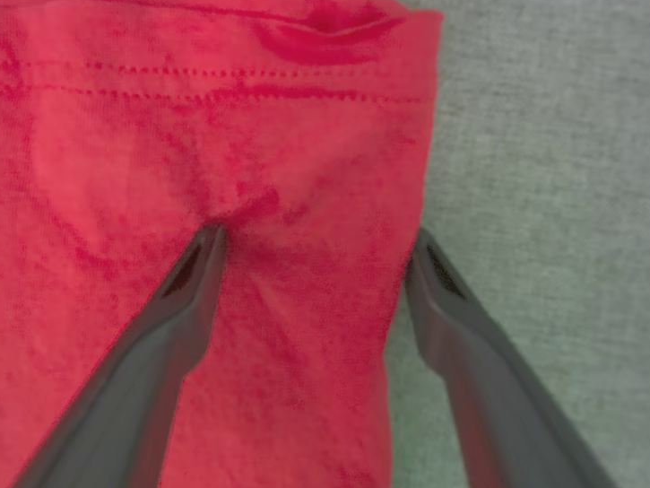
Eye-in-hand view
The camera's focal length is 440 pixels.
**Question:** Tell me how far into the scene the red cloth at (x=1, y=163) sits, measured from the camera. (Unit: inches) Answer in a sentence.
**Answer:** Looking through the camera, the red cloth at (x=1, y=163) is about 4.3 inches away.

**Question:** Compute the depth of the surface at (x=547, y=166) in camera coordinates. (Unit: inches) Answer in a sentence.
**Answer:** In this image, the depth of the surface at (x=547, y=166) is roughly 4.6 inches.

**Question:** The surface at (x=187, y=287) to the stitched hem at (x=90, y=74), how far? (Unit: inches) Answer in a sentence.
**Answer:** The stitched hem at (x=90, y=74) lies at a distance from the surface at (x=187, y=287) of about 2.5 inches.

